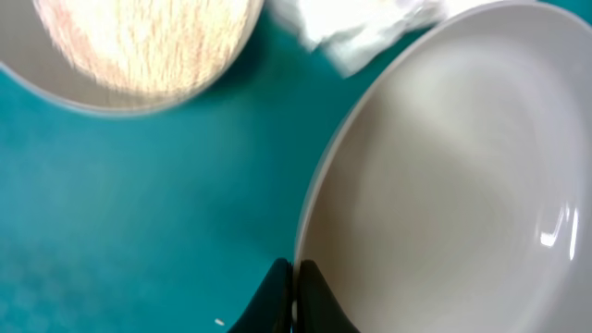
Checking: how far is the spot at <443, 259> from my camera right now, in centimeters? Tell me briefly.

13.8 cm.

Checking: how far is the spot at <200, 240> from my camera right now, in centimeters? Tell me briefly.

18.0 cm.

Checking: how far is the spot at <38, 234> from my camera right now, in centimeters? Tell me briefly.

17.4 cm.

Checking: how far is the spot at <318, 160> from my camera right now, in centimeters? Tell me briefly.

17.7 cm.

